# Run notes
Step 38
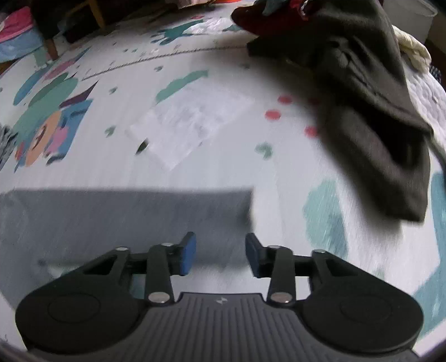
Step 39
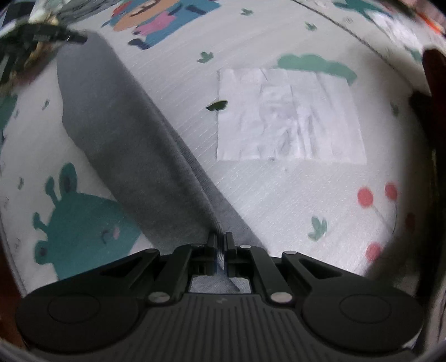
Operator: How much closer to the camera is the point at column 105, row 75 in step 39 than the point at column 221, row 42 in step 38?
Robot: 204 mm
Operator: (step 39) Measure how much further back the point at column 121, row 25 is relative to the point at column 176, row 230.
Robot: 124 mm
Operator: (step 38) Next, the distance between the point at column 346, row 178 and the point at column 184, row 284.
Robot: 233 mm
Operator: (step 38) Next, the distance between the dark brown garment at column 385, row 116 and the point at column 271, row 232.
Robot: 228 mm
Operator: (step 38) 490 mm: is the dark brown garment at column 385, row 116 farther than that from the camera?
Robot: no
